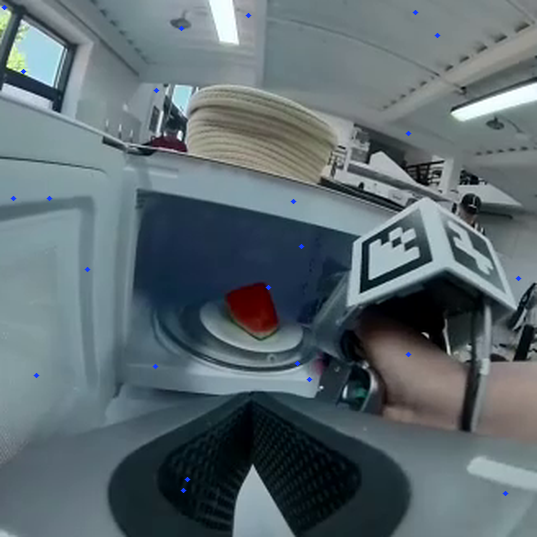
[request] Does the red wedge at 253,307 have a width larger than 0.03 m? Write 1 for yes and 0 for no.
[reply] 1
